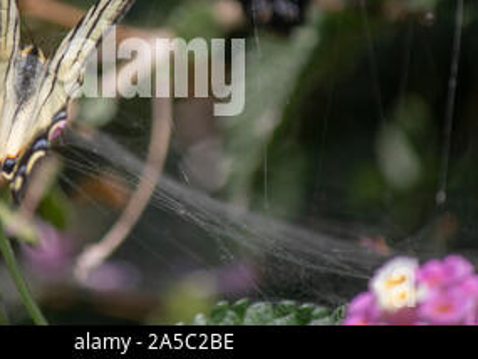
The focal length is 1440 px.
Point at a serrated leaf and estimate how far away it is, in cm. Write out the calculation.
Pixel: (264, 103)
Endpoints: (233, 198), (299, 29)
Span in the image = √((299 - 233)² + (198 - 29)²) = 181 px
Physical span ≈ 3.5 cm
Depth = focal length · physical span / span in the image = 1440 · 3.5 / 181 = 27.8 cm
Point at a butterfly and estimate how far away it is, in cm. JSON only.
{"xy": [39, 74], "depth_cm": 22.5}
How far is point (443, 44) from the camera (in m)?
0.29
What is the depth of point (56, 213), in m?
0.27
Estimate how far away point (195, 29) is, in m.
0.29
